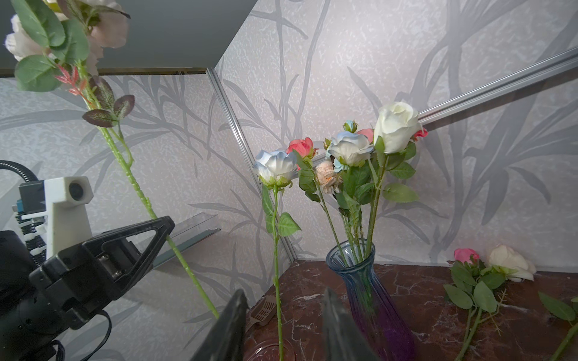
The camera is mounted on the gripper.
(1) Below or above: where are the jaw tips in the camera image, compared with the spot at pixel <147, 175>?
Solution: In the camera image, the jaw tips are below the spot at pixel <147, 175>.
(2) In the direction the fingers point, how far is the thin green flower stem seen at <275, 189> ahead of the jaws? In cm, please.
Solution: Roughly 23.8 cm.
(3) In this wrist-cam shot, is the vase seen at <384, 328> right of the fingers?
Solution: yes
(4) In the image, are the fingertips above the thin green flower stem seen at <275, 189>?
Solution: No.
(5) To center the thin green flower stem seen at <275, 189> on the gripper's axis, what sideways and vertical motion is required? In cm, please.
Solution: Shift 0.6 cm to the left and 7.7 cm down.
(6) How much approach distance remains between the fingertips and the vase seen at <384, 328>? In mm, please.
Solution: Estimated 165 mm.
